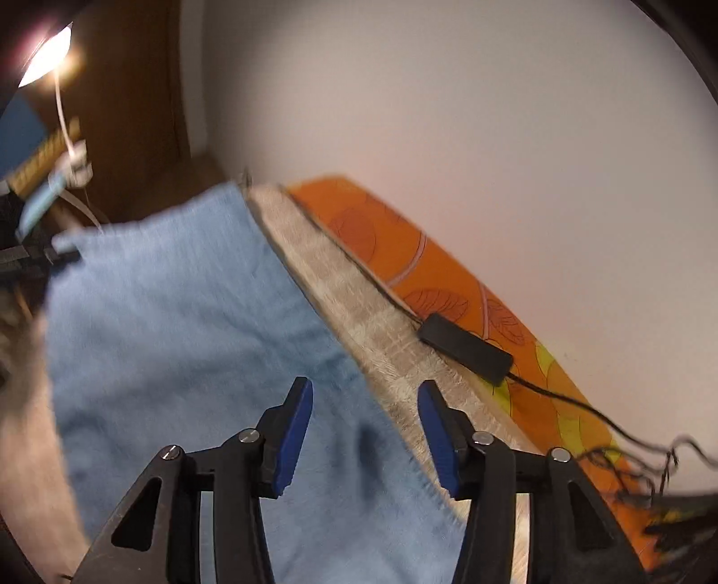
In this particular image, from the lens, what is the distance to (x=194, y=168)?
101.6cm

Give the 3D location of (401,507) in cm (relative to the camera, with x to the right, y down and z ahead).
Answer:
(2.1, 10.5, 12.0)

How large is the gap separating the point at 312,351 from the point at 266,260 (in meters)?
0.09

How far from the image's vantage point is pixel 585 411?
6.95 inches

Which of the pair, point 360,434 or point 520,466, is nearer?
point 520,466

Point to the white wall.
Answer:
[494, 135]

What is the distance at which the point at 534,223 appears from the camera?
0.588 feet

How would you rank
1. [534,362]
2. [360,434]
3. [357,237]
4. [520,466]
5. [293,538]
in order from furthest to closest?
1. [357,237]
2. [534,362]
3. [360,434]
4. [293,538]
5. [520,466]

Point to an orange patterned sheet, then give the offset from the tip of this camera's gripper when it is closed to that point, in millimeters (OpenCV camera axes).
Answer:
[449,279], offset (79, -65, 120)

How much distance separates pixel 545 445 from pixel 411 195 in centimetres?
26.8

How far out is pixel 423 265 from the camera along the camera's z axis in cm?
25.8

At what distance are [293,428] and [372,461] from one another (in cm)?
7.1

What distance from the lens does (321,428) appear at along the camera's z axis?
141 mm

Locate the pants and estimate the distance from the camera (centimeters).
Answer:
(180,324), 15.9 centimeters

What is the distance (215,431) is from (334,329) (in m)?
0.10

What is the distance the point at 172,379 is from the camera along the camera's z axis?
13.7 centimetres

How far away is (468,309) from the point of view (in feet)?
0.75

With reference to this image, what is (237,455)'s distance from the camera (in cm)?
6.5

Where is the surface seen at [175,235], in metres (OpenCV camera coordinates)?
(-0.183, -0.072, 0.220)

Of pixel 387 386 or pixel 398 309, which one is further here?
pixel 398 309
